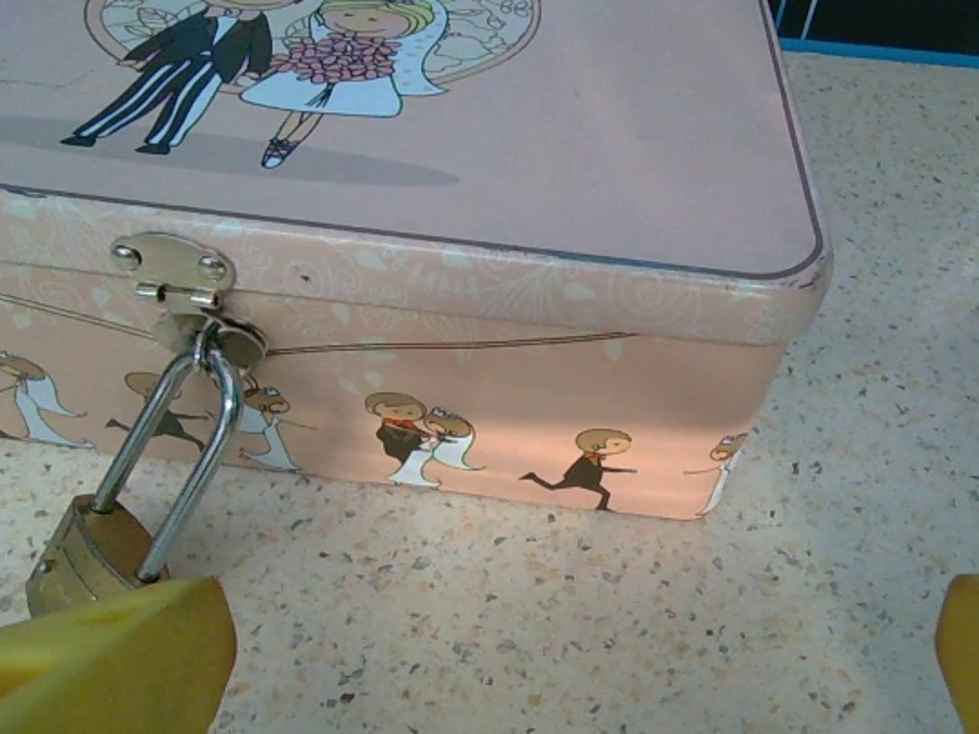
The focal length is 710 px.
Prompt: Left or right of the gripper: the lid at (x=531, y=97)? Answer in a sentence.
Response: The side of the gripper that the lid at (x=531, y=97) is on is the left.

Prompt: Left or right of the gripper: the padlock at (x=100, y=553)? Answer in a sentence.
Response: The side of the gripper that the padlock at (x=100, y=553) is on is the left.

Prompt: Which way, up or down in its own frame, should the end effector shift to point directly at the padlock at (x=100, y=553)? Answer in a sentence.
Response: To aim directly at the padlock at (x=100, y=553), the end effector must shift, in its own frame, down.

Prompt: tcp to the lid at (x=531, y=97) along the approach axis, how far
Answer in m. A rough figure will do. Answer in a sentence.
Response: Looking down the gripper's axis, the fingertips are behind the lid at (x=531, y=97) by 0.11 m.

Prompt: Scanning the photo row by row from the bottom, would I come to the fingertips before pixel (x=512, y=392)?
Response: Yes.

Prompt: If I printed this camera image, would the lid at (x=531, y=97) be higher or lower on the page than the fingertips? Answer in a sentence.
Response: In the camera image, the lid at (x=531, y=97) appears higher than the fingertips.

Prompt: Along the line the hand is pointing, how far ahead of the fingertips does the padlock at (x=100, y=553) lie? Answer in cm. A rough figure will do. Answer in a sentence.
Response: The gripper's remaining advance to be level with the padlock at (x=100, y=553) is 4 cm.

